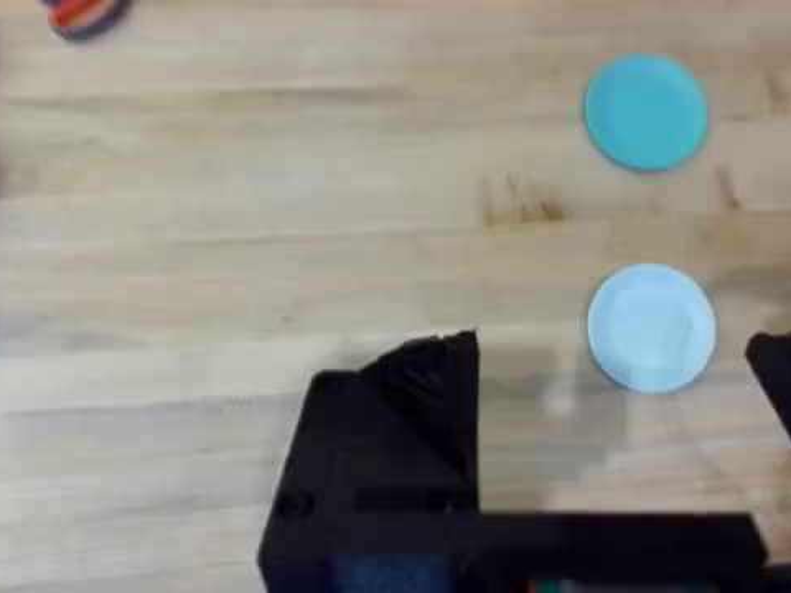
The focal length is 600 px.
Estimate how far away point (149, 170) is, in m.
0.53
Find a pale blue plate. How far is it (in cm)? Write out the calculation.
Location: (653, 323)
Opposite edges: (650, 264), (650, 392)
Apparent size = 392 − 264 = 128 px
True size ≈ 11.4 cm
Depth = focal length × true size / apparent size = 600 × 11.4 / 128 = 53.4 cm
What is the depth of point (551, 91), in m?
0.56
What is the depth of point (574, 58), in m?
0.57
